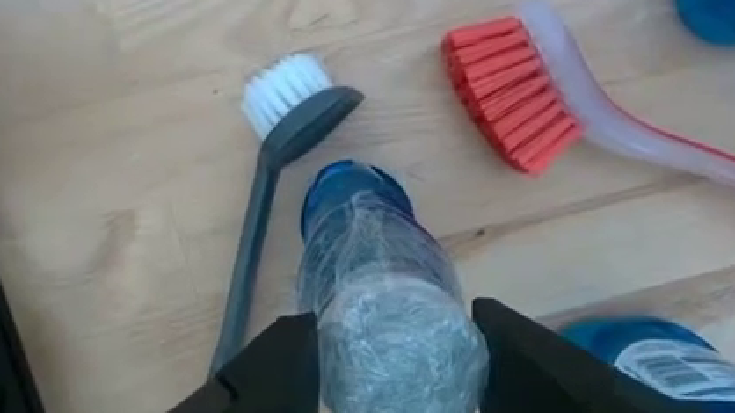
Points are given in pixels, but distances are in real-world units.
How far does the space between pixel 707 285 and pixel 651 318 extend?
3.2 centimetres

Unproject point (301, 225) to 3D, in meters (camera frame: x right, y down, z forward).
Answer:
(-0.029, 0.008, 0.243)

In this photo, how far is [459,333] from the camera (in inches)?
3.62

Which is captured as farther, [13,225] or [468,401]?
[13,225]

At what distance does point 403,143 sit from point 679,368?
0.140 m

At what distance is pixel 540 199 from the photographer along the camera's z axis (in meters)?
0.260

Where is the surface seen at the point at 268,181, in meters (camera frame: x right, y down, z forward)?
(-0.043, -0.011, 0.247)

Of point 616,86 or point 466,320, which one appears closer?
point 466,320

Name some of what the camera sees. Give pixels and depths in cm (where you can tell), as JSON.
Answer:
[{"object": "grey brush", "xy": [271, 188], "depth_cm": 24.8}, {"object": "clear soap bottle", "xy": [384, 322]}]

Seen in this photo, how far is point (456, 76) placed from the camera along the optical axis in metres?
0.244

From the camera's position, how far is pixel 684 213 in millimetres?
265

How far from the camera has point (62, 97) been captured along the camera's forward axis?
0.241 m

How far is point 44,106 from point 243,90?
8.7 centimetres

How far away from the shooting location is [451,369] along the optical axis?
0.091m

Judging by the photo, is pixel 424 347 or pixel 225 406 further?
pixel 424 347

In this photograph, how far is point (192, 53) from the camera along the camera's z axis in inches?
9.60

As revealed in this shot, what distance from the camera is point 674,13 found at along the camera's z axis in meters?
0.256

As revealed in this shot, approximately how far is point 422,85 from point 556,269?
10.4cm
